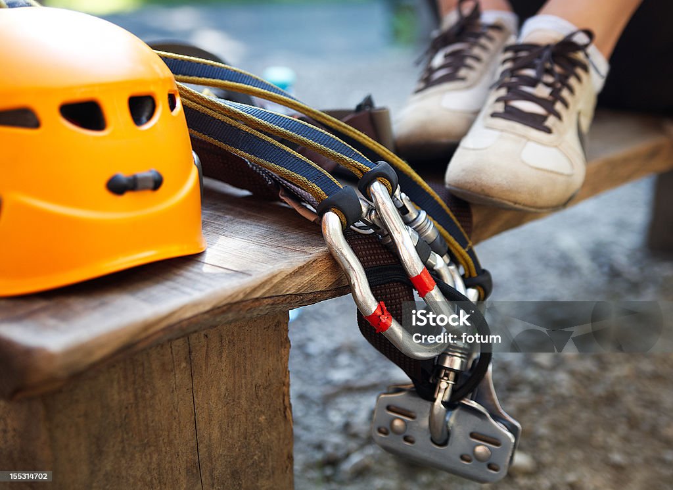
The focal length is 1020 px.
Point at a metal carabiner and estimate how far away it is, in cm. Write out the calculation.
Position in the image: (368, 297)
Opposite edges: (323, 215), (420, 359)
Size in the image = √((420 − 323)² + (359 − 215)²) = 174 px
Physical size ≈ 10.7 cm
Depth = focal length × physical size / size in the image = 1020 × 10.7 / 174 = 62.7 cm
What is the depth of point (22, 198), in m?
0.564
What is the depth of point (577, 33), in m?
0.868
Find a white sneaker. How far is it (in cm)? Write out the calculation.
Position in the image: (533, 122)
Opposite edges: (497, 205), (575, 27)
Size in the image = √((575 − 497)² + (205 − 27)²) = 194 px
Physical size ≈ 15.4 cm
Depth = focal length × physical size / size in the image = 1020 × 15.4 / 194 = 81.0 cm
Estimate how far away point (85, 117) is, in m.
0.591
